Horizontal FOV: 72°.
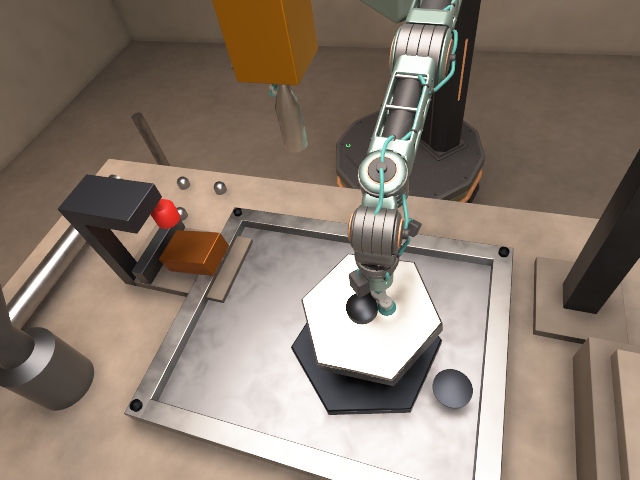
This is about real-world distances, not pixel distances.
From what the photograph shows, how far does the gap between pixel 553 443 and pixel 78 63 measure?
3103 mm

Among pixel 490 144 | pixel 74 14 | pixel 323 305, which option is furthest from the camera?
pixel 74 14

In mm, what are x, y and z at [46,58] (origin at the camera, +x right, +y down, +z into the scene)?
(-1574, -1044, 2518)

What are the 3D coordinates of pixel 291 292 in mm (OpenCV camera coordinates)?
(-64, 119, 989)

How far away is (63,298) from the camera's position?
1082 mm

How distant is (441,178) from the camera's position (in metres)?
1.558

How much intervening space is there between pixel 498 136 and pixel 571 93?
0.480 m

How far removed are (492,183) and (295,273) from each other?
3.885 ft

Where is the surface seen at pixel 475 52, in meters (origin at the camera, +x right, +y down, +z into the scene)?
(0.871, -1.050, 2.451)

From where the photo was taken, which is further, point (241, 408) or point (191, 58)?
point (191, 58)

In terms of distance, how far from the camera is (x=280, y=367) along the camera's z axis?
88.4cm

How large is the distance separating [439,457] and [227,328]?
0.490m

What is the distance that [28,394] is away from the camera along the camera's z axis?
0.827 m

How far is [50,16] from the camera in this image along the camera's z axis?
2503 millimetres

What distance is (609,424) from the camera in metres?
0.675

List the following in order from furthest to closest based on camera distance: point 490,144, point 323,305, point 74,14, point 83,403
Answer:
point 74,14, point 490,144, point 83,403, point 323,305

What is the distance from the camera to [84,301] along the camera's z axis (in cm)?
106.7

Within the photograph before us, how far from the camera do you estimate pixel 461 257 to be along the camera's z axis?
96.8 centimetres

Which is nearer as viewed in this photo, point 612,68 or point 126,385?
point 126,385

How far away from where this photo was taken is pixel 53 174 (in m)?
2.289

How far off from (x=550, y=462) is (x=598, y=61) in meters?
2.254

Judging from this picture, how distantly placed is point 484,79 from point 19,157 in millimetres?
2557

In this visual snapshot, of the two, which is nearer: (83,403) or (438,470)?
(438,470)
